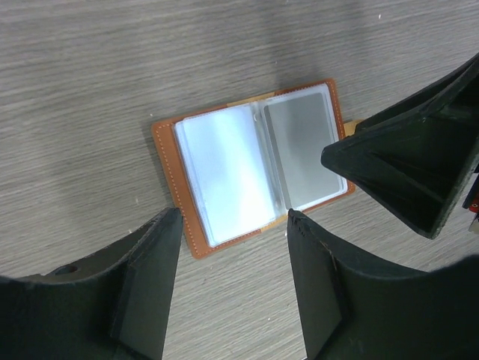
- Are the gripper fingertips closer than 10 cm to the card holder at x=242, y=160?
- Yes.
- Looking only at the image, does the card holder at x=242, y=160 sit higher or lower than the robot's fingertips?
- Higher.
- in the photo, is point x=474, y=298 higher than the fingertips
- No.
